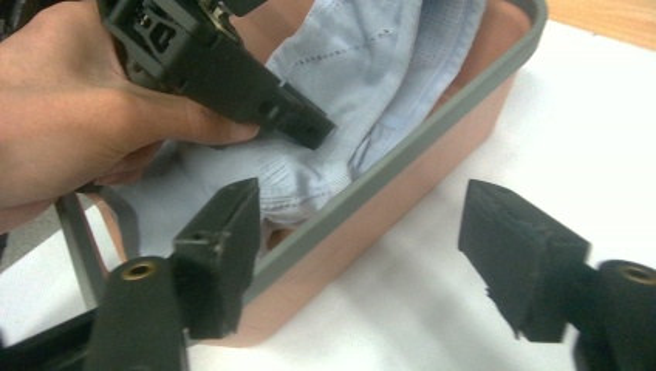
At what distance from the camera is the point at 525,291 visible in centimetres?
7.2

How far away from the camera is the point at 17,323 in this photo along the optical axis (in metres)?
0.240

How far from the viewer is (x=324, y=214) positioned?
0.437 feet

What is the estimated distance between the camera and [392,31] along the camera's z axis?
0.702ft

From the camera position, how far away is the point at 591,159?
21.2 centimetres

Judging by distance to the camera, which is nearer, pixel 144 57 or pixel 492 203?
pixel 492 203

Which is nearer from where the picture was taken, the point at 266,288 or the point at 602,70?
the point at 266,288

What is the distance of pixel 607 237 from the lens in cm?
18.7

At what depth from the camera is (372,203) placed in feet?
0.526

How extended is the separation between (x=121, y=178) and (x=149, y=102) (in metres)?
0.052

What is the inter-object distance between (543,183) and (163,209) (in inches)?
9.52

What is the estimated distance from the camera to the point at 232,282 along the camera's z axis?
0.076m

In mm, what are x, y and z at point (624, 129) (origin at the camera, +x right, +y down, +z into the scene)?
(195, -38, 219)

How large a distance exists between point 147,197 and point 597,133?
0.298m

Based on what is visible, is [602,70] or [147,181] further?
[602,70]

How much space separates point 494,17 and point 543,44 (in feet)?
0.365

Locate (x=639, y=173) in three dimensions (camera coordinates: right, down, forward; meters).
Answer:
(0.189, -0.007, 0.201)

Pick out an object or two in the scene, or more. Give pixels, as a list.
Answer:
- terracotta bin (433,146)
